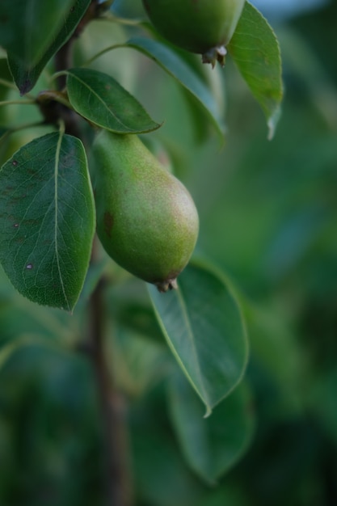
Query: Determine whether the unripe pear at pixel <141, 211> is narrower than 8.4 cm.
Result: Yes
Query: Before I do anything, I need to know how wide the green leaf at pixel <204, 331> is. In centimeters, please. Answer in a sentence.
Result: The width across the green leaf at pixel <204, 331> works out to 3.6 cm.
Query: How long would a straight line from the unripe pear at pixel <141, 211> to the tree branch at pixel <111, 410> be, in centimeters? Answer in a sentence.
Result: The real-world distance between the unripe pear at pixel <141, 211> and the tree branch at pixel <111, 410> is approximately 22.6 cm.
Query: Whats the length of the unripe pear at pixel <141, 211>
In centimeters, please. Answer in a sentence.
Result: The physical length of the unripe pear at pixel <141, 211> comes to roughly 6.7 cm.
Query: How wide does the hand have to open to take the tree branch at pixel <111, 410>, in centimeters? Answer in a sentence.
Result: The breadth of the tree branch at pixel <111, 410> is about 1.2 cm.
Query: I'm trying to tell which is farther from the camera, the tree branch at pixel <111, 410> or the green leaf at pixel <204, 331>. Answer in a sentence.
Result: As for the tree branch at pixel <111, 410> and the green leaf at pixel <204, 331>, the farther away is the tree branch.
